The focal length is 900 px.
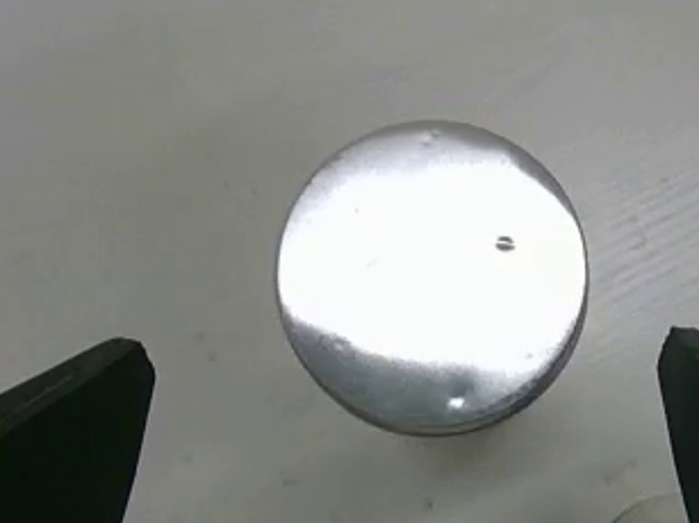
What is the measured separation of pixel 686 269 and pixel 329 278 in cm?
18.2

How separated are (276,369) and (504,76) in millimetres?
134

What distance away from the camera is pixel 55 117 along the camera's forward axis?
0.344m

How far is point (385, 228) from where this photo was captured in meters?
0.166

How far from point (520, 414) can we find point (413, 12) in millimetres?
154

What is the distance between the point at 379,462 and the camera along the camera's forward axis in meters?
0.303

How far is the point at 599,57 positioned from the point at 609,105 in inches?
0.75

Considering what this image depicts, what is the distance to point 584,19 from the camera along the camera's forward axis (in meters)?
0.326

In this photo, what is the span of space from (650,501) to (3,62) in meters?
0.284

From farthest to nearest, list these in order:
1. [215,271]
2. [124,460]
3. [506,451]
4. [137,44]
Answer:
[137,44] → [215,271] → [506,451] → [124,460]

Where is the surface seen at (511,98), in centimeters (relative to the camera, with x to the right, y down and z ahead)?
(5.9, -6.0, 32.3)

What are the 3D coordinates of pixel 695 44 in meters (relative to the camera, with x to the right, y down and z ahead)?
(0.128, -0.080, 0.318)

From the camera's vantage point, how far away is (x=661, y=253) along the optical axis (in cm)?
30.4

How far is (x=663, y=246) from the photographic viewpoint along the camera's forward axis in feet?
1.000

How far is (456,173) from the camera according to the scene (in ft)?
0.545

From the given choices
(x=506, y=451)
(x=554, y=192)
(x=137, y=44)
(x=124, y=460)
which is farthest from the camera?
(x=137, y=44)

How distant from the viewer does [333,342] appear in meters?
0.164

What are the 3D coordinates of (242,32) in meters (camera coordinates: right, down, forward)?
(-0.040, -0.087, 0.342)

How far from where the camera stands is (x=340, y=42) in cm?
33.6

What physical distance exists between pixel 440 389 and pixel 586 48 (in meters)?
0.205

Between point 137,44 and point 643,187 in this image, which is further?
point 137,44

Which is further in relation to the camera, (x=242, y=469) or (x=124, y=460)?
(x=242, y=469)
